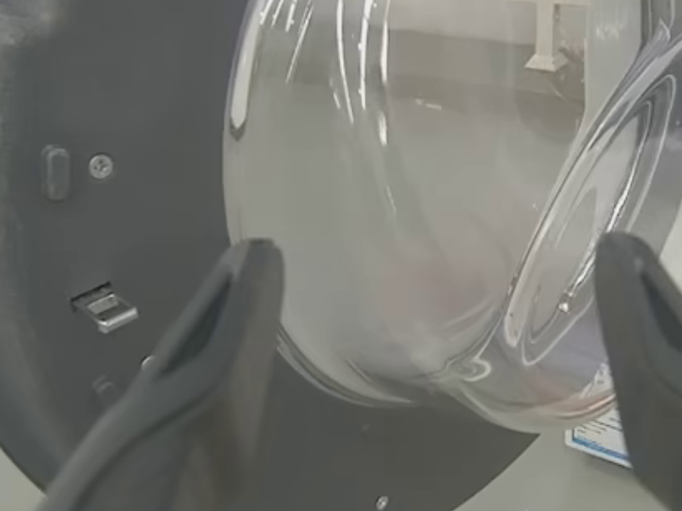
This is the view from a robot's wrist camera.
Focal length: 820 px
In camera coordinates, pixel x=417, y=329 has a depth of 0.30 m.
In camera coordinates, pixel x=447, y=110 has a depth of 0.28 m.
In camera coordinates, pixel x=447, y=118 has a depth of 0.28 m.
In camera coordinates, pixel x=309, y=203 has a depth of 0.27 m.
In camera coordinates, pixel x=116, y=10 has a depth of 0.22 m.
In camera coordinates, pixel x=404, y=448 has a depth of 0.33 m.
